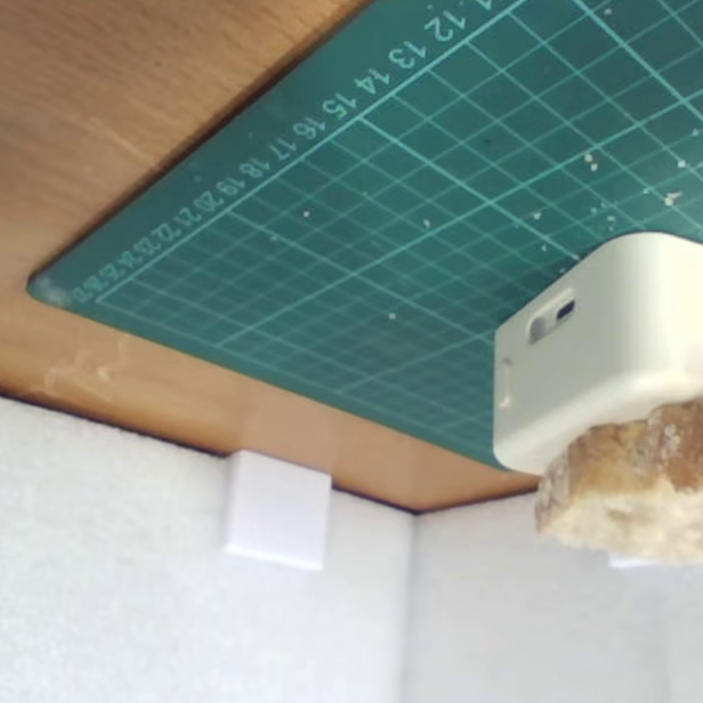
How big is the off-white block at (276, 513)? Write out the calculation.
Actual size ~ 7.1 cm
Edges: (272, 561), (281, 460)
Apparent size = sqrt((281 - 272)**2 + (561 - 460)**2) = 101 px
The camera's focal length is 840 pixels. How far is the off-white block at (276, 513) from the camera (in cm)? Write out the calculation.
Distance = focal length * actual size / apparent size = 840 * 7.1 / 101 = 59.0 cm
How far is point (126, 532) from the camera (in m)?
0.530
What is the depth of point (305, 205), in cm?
31.9
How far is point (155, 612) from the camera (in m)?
0.531
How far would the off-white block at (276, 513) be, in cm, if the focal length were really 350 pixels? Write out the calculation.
Distance = focal length * actual size / apparent size = 350 * 7.1 / 101 = 24.6 cm
